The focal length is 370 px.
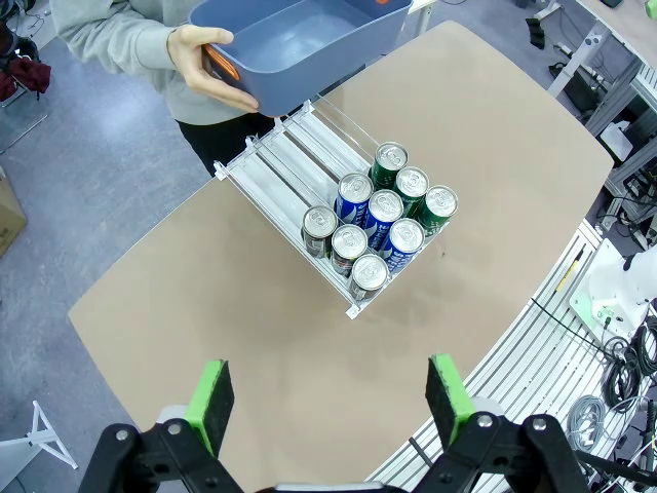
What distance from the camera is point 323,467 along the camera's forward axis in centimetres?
54.7

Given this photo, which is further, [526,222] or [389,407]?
[526,222]

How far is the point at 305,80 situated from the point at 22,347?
194.0cm

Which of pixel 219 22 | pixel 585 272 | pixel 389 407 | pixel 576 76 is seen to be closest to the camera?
pixel 219 22

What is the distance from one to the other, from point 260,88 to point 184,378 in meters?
0.481

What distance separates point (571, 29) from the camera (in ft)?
7.018

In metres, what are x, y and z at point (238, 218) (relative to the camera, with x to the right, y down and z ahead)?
(-0.168, -0.058, 0.667)

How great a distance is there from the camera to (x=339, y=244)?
528 mm

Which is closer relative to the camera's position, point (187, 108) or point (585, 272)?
point (187, 108)

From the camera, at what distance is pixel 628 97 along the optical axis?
115.4 centimetres

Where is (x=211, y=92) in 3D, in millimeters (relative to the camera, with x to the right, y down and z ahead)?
(-147, -196, 418)

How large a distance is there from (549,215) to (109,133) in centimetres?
208.8

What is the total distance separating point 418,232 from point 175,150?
157.8 cm

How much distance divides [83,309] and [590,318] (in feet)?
3.732

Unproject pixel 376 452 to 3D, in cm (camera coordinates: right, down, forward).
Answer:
(7.8, 34.2, 55.7)

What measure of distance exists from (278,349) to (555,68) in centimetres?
247.1

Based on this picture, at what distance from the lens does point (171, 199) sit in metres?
1.643

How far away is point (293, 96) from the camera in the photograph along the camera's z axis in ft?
1.438

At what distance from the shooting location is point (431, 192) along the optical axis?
0.537 meters

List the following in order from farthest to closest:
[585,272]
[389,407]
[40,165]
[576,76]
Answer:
1. [576,76]
2. [40,165]
3. [585,272]
4. [389,407]

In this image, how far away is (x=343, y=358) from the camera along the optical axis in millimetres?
603

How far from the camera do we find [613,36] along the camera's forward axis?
6.987ft
